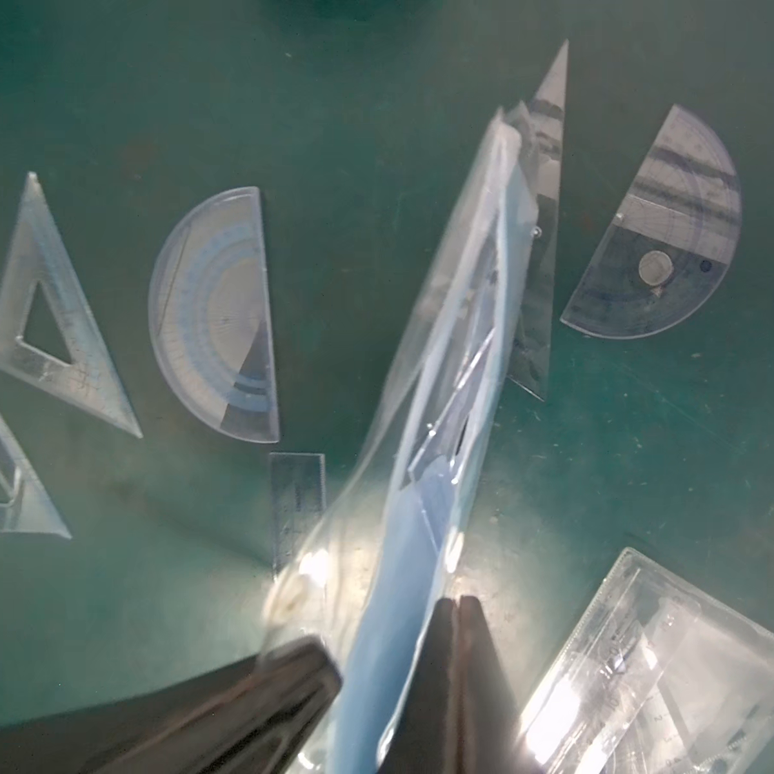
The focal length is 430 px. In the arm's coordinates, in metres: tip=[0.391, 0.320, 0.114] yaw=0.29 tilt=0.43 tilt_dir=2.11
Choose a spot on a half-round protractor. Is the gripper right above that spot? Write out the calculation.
Half-round protractor: at (658, 267)
Where the gripper would land: (479, 491)
Gap right in the image ≈ 0.072 m
Gap up in the image ≈ 0.089 m
Image right, in the arm's axes = (cos(yaw), sin(yaw)) = (cos(0.29), sin(0.29)) = (0.958, 0.286)
Image up, in the arm's axes = (-sin(yaw), cos(yaw)) = (-0.286, 0.958)
Move = gap right · image right + gap up · image up = 0.072 · (0.958, 0.286) + 0.089 · (-0.286, 0.958) = (0.044, 0.106) m
Goal = tip + move = (0.391, 0.320) + (0.044, 0.106) = (0.435, 0.426) m
Distance to move = √(0.044² + 0.106²) = 0.115 m
Lined up (within 0.02 m)? 0.115 ≥ 0.02, so no
